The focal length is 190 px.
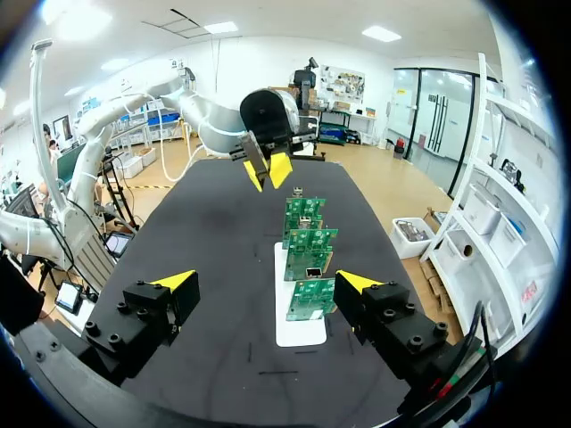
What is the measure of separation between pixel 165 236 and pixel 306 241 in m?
0.36

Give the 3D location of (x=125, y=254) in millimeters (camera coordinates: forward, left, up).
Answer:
(350, 368, -115)

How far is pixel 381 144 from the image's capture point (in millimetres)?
3823

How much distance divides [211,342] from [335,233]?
25.1 centimetres

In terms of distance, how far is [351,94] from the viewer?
3399 millimetres

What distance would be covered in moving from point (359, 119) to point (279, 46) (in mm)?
2410

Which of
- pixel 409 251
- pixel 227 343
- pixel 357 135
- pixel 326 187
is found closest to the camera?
pixel 227 343

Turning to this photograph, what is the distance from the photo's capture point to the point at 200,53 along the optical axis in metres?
2.79

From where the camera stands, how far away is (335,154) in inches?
124.65

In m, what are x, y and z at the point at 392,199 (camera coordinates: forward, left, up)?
(2.020, -1.471, 0.113)

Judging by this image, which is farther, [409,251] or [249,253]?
[409,251]

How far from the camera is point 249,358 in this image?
210mm

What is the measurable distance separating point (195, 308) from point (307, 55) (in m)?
4.39

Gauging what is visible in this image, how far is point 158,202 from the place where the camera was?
181.6 cm

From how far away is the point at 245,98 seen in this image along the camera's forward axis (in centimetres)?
24.1

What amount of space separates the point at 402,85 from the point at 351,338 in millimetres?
4989

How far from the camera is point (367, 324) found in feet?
0.20

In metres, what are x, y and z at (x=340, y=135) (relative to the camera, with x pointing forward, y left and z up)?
(3.687, -1.432, 1.564)

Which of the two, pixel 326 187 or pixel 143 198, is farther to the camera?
pixel 143 198

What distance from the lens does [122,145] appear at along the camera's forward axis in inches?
147.24

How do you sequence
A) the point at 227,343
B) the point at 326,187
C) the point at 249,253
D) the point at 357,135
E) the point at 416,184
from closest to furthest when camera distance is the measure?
1. the point at 227,343
2. the point at 249,253
3. the point at 326,187
4. the point at 416,184
5. the point at 357,135

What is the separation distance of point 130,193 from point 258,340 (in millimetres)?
2581

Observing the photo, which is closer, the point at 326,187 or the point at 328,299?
the point at 328,299
